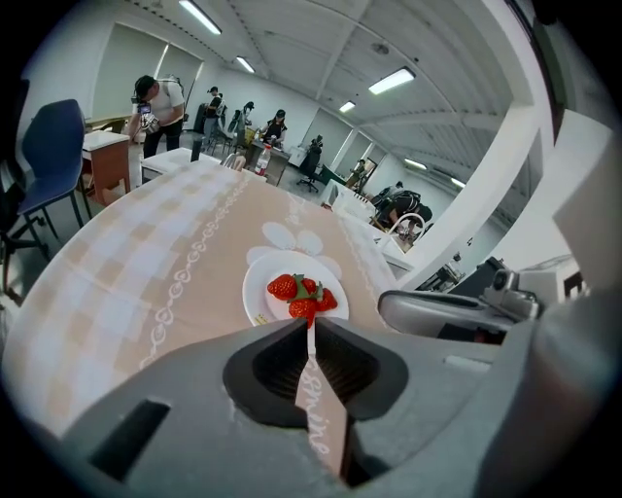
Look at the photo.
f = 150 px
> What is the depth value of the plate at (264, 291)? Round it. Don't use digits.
Eighteen centimetres
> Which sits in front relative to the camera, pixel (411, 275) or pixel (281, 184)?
Pixel (411, 275)
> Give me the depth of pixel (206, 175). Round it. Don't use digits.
Thirty centimetres
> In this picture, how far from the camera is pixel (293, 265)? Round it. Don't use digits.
Twenty-four centimetres
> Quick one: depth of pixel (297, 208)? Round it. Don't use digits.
Forty centimetres
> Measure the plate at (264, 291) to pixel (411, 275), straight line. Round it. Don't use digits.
One hundred twenty-nine centimetres
